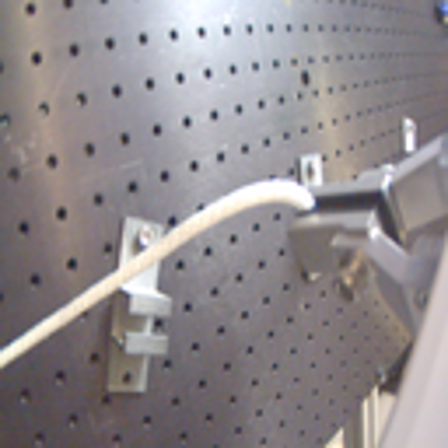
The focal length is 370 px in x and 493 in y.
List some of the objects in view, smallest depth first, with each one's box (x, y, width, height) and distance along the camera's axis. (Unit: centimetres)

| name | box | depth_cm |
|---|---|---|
| metal bracket clip | [108, 217, 64, 175] | 21.2 |
| metal perforated board | [0, 0, 448, 448] | 22.5 |

